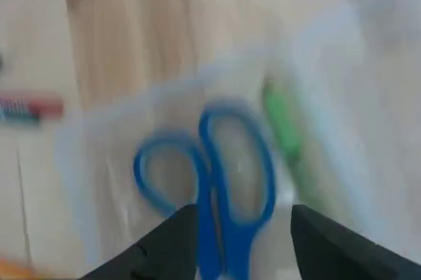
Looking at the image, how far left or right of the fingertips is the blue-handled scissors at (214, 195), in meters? 0.012 m left
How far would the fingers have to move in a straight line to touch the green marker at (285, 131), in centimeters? About 8.3 cm
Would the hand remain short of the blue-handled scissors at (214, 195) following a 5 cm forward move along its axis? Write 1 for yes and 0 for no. 1
